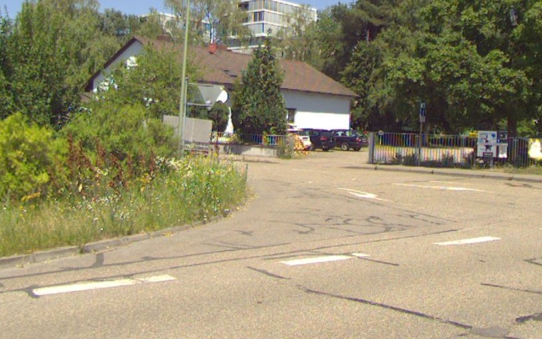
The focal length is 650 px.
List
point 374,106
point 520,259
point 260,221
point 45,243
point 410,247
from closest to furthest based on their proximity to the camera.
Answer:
point 45,243, point 520,259, point 410,247, point 260,221, point 374,106

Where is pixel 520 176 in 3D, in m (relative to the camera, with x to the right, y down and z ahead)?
(8.55, 0.21, 23.18)

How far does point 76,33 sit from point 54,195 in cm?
6987

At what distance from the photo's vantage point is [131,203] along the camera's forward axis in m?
10.5

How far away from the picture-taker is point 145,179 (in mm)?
11073

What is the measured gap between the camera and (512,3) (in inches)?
1089

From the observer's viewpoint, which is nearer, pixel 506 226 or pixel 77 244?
pixel 77 244

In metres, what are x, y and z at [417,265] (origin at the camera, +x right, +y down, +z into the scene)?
(1.71, 1.08, 7.86)

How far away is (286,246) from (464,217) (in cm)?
508

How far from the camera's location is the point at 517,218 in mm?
12423

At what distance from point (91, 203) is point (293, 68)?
4910 cm

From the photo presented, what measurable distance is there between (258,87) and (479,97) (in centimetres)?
1122

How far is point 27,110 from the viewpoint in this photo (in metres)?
12.8

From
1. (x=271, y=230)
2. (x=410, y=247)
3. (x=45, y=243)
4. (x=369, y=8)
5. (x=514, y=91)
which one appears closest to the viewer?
(x=45, y=243)

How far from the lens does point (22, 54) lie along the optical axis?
1342cm

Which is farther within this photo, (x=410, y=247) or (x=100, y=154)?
(x=100, y=154)

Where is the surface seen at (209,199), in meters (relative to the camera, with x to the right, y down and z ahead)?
(-1.22, 0.56, 12.57)

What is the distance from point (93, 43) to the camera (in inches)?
2969

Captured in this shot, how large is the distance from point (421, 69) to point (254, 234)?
2130 centimetres

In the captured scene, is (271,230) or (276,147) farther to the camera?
(276,147)

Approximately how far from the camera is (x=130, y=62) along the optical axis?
3996 cm

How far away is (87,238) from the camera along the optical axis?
8245mm

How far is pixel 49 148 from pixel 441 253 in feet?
21.1
